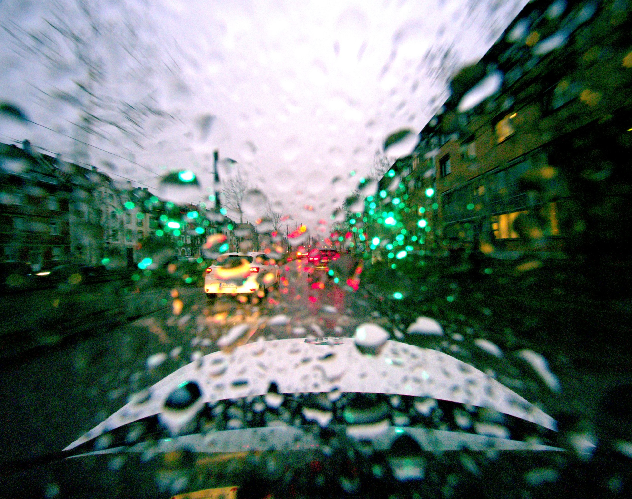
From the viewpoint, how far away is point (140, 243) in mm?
48617

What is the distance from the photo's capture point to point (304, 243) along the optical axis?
1168 centimetres

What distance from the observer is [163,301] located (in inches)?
281

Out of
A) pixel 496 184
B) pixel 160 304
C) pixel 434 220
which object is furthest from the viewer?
pixel 434 220

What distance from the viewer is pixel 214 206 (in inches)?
475

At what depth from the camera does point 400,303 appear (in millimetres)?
5844

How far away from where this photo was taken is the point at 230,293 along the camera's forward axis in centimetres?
651

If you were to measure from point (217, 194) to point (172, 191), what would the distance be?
363 cm

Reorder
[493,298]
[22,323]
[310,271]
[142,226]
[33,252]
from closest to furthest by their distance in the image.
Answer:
1. [22,323]
2. [493,298]
3. [310,271]
4. [33,252]
5. [142,226]

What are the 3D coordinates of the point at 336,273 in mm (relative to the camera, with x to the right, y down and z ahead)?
(801, 1237, 11579)

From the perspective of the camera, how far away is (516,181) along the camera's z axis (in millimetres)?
17878

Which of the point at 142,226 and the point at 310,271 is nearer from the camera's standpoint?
the point at 310,271

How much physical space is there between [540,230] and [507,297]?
11859 mm

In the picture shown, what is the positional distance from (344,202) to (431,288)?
23.9 meters

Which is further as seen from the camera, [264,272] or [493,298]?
[264,272]

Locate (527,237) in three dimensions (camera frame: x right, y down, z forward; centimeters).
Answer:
(1271, -62, 1455)

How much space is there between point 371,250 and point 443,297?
9227mm

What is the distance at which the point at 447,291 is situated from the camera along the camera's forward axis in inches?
292

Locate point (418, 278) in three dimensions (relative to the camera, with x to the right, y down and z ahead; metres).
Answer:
(4.17, 1.28, 10.06)

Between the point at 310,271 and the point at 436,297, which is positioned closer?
the point at 436,297

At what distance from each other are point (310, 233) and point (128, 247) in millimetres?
49824

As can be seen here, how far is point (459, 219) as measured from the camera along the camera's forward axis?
71.6 ft

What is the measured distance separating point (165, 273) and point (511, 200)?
26.8m
